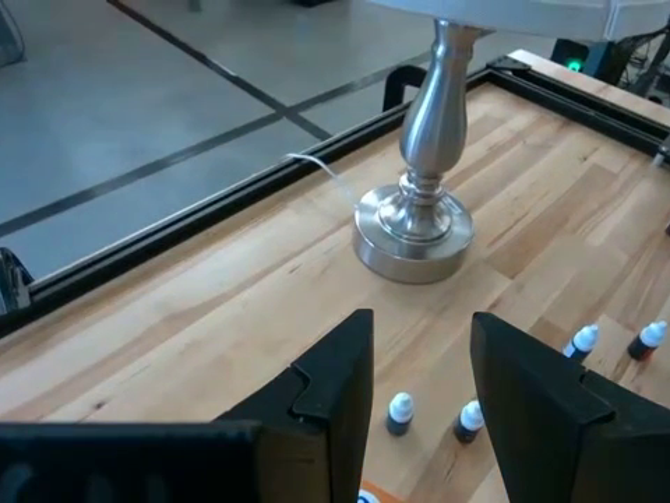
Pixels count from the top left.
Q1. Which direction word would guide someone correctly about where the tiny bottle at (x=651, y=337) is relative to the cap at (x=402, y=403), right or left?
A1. right

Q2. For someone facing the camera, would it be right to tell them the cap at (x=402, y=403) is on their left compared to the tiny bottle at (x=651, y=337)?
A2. no

